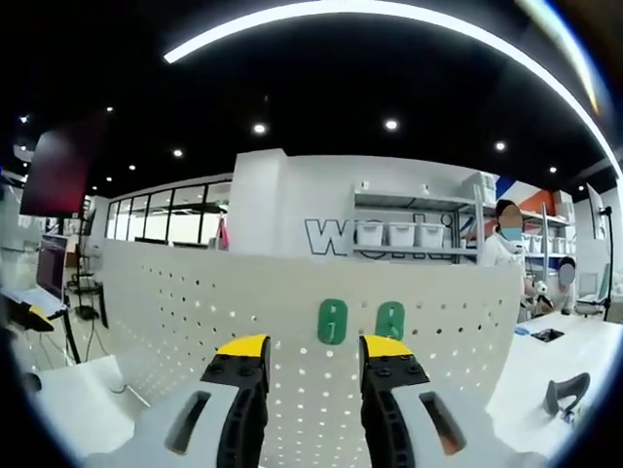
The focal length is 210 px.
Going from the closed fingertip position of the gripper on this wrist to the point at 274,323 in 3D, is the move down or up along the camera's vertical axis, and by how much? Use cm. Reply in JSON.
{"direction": "down", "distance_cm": 2.3}

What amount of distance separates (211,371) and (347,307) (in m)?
0.132

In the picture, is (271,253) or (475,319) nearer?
(475,319)

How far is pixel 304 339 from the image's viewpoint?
0.179 m

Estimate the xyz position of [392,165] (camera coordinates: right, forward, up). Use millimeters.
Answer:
(1097, 2613, 1070)

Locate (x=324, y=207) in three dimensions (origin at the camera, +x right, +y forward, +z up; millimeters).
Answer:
(131, 2695, 451)

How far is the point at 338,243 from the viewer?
2.623 metres

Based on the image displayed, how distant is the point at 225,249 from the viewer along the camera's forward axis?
8.143 ft

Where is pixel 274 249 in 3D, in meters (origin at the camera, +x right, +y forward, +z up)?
(-0.512, 2.557, -0.097)

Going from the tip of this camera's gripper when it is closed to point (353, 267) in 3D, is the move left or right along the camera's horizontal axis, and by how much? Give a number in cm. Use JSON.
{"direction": "right", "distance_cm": 2.3}

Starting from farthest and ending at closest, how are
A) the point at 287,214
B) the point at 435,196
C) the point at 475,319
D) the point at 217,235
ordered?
the point at 287,214
the point at 217,235
the point at 435,196
the point at 475,319

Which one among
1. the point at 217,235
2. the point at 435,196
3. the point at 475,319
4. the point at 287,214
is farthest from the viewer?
the point at 287,214

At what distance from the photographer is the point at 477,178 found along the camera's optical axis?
1.926 meters

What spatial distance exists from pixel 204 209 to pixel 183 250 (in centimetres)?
385.8

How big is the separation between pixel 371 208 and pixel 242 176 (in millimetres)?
1783

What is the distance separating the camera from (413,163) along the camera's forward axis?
101.08 inches

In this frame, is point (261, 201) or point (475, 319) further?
point (261, 201)

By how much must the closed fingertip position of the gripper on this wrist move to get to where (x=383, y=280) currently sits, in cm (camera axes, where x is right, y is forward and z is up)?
(4.8, 4.3, 2.1)

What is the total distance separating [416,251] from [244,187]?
2.251 m

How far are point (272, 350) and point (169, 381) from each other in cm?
22.6

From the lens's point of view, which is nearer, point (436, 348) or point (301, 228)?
point (436, 348)

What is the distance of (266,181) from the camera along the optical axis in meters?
2.576

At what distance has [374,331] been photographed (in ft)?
0.551

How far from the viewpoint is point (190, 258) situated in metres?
0.210

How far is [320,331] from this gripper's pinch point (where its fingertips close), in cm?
5.6

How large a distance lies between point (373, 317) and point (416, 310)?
40 mm

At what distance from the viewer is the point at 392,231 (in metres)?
1.972
